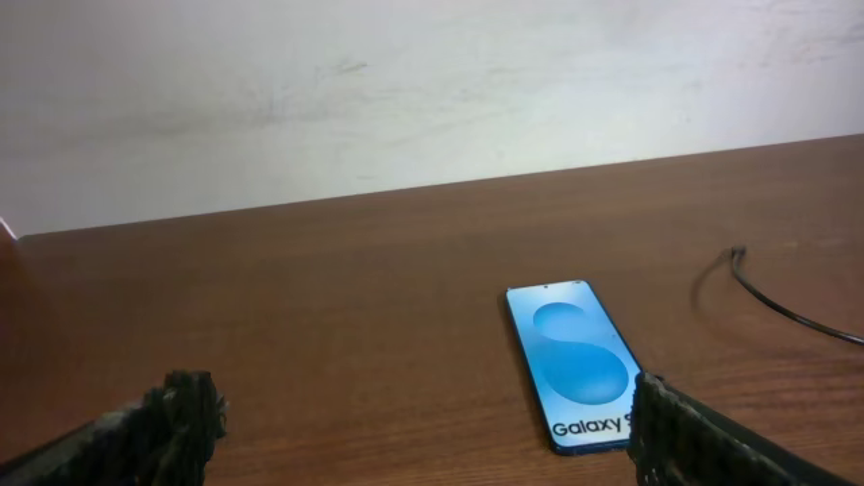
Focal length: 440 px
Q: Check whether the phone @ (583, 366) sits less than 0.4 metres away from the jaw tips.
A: Yes
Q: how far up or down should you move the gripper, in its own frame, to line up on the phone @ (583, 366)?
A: Down: 0.143 metres
